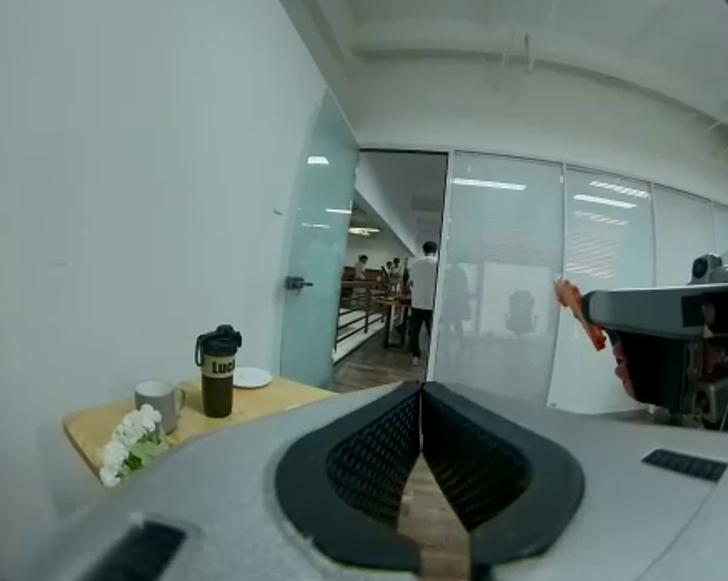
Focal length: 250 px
Point [433, 158] appears at a camera distance of 2.32 m.
The range from the camera to point [452, 200] is 2.03 m.
Measured in 3D, the distance from point [537, 358] to point [433, 158] is 2.22 m.
Between point [607, 222] and point [452, 200], the distance is 1.54 m.
Point [537, 358] sits 1.86 m from the camera.
The vector from point [498, 208] to point [445, 245] has a length of 0.59 m.
Relative to the camera, point [445, 245] sits at a depth of 2.06 m.
Point [498, 208] has a depth from the camera of 1.91 m.
